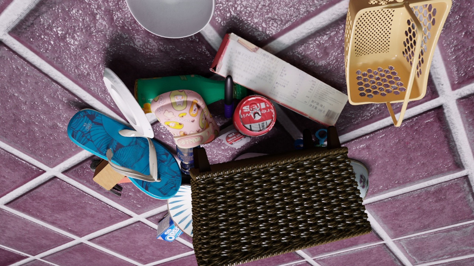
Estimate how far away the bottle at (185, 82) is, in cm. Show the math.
Edge pixels: (134, 97), (245, 87)
Physical size ≈ 21.5 cm
Apparent size = √((245 − 134)² + (97 − 87)²) = 111 px
Focal length ≈ 340 px
Depth = focal length × physical size / apparent size = 340 × 21.5 / 111 = 65.9 cm
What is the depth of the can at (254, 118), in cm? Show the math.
Edge pixels: (232, 117), (276, 117)
Physical size ≈ 8.5 cm
Apparent size = 276 − 232 = 44 px
Depth = focal length × physical size / apparent size = 340 × 8.5 / 44 = 65.7 cm
